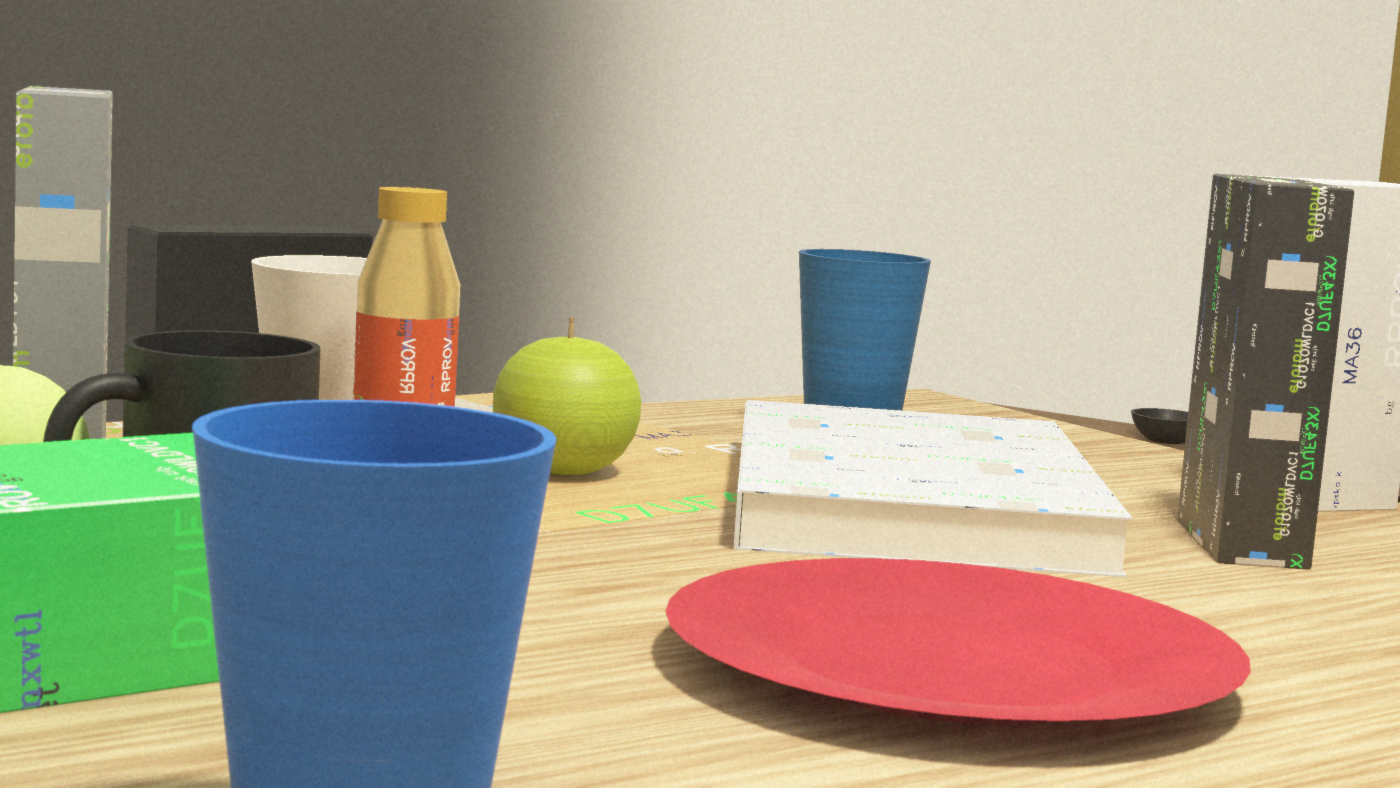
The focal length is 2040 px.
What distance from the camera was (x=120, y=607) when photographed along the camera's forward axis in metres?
0.61

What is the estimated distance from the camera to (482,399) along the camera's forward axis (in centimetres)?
118.7

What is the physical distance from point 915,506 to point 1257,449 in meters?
0.15

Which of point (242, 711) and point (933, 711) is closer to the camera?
point (242, 711)

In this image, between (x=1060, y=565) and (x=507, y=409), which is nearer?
(x=1060, y=565)

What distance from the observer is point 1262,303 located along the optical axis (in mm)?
869

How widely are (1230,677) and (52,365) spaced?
498 millimetres

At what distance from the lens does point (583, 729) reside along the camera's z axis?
0.61m

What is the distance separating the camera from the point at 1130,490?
104.1 cm

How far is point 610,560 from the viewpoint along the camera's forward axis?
82.2cm

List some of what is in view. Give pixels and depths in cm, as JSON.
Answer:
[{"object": "cup", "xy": [859, 325], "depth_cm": 108.9}, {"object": "plate", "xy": [958, 640], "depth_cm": 72.1}]

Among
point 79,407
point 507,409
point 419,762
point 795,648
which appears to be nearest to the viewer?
point 419,762

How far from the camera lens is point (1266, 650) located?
75.1cm

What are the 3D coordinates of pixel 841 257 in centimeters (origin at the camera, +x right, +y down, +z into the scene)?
(7.9, -7.7, 114.7)

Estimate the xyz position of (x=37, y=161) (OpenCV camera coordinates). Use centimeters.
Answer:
(-27.4, -9.6, 84.5)

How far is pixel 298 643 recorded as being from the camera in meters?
0.47

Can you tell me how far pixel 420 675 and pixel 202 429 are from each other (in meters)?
0.08

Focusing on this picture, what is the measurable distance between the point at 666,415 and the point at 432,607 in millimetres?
703
